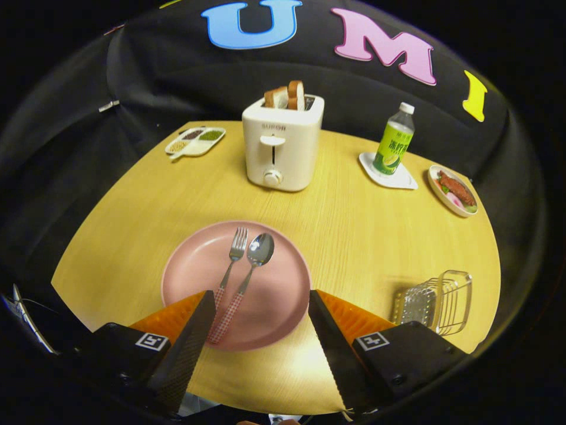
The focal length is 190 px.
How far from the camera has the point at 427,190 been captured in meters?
0.409

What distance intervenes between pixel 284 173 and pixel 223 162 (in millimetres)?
192

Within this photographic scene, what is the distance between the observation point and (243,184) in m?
0.388

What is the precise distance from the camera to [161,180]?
0.398 metres

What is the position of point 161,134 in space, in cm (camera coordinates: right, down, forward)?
(-61.2, -47.0, 77.5)

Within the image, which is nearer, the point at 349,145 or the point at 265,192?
the point at 265,192

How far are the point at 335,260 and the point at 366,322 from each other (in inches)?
7.72

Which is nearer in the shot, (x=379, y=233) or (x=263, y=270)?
(x=263, y=270)

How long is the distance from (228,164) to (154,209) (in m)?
0.209

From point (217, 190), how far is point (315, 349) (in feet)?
1.191

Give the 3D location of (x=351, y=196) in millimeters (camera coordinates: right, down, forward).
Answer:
(139, -38, 374)

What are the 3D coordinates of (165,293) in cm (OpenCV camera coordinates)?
(-15.7, 12.5, 20.6)

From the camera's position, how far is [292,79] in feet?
1.658

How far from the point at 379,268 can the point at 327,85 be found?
63.2 cm

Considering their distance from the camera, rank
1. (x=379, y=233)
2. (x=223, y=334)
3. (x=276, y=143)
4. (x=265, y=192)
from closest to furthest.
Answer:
(x=223, y=334) < (x=276, y=143) < (x=379, y=233) < (x=265, y=192)

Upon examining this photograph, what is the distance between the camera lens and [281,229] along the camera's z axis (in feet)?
1.038

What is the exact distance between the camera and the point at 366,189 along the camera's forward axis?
1.281 feet

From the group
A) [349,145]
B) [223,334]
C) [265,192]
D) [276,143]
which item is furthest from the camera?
[349,145]

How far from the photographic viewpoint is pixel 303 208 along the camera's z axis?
13.68 inches

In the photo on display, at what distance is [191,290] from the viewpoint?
9.02 inches

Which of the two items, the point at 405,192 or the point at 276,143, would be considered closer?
the point at 276,143

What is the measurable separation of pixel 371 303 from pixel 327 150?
43.0 cm

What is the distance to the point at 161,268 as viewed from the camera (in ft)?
0.825
